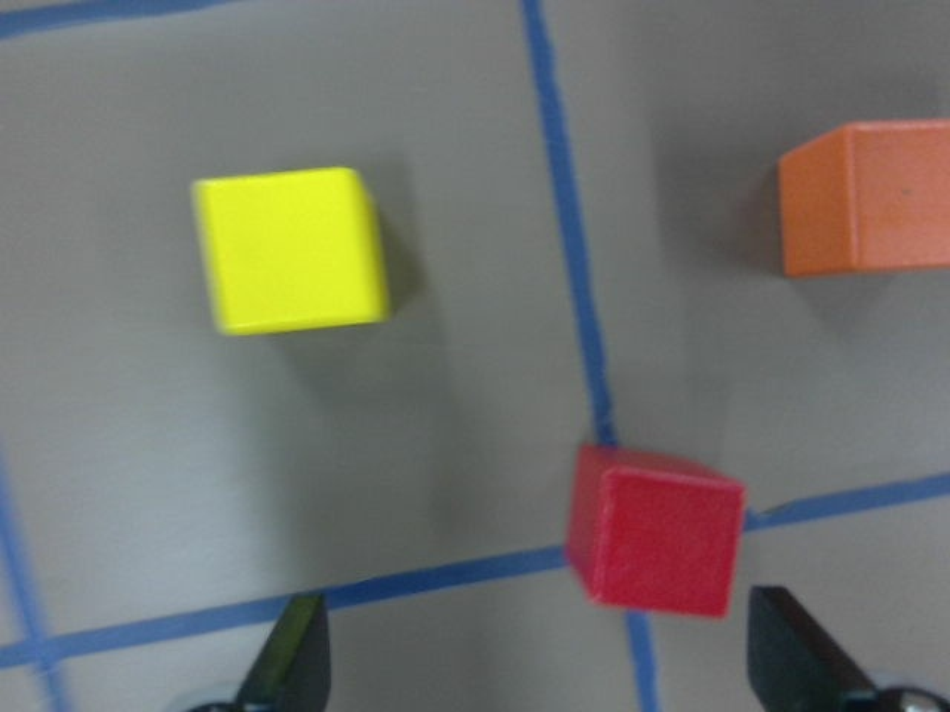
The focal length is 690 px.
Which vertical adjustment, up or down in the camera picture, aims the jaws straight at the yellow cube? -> up
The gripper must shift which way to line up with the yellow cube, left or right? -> left
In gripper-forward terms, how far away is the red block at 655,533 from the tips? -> 7.2 centimetres
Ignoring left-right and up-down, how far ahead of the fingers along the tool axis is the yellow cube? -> 6.6 centimetres
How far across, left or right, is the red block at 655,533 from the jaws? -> 4.6 centimetres to the right
